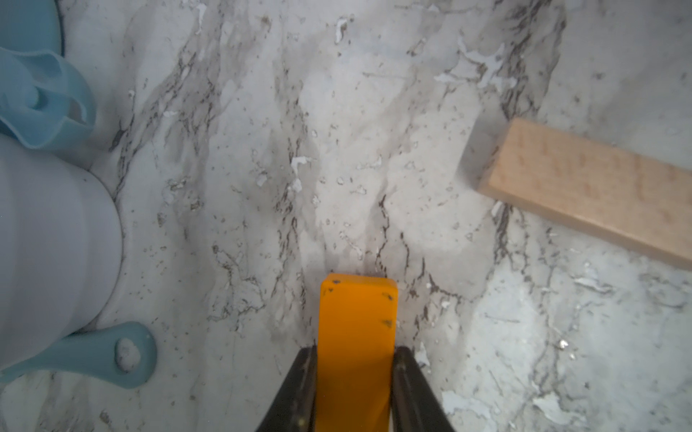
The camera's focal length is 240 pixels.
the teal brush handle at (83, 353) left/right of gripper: left
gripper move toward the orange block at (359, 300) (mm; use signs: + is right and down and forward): 3, -30, -2
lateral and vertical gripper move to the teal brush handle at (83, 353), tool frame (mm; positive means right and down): -143, 31
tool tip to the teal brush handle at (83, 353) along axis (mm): 24
